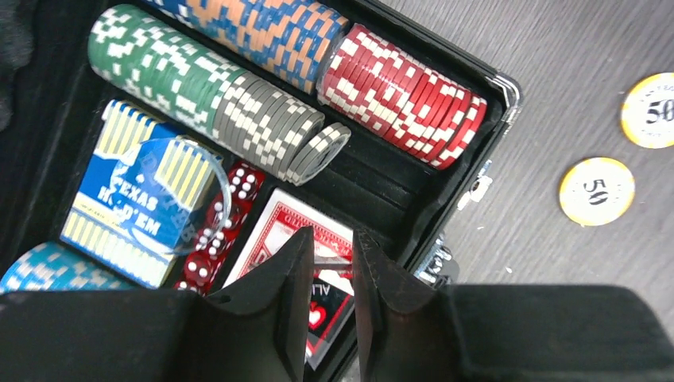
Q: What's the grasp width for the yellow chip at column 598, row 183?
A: approx. 4.1cm
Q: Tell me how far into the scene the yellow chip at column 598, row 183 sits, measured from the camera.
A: approx. 19.4cm
